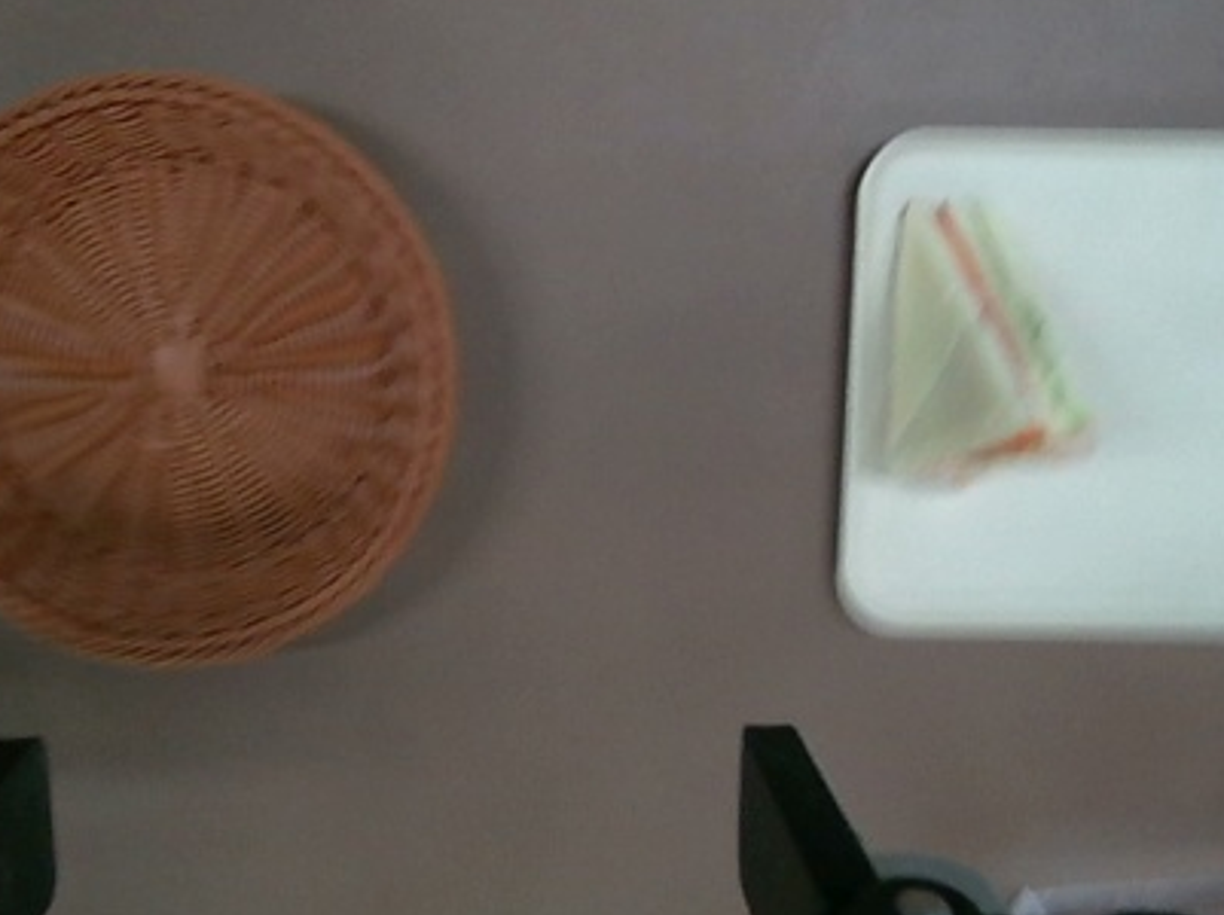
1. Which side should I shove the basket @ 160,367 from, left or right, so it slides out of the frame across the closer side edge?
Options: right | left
right
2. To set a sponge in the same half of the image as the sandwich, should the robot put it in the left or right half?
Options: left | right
right
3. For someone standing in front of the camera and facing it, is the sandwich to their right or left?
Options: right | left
left
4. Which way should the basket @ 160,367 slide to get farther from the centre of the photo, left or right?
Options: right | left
left
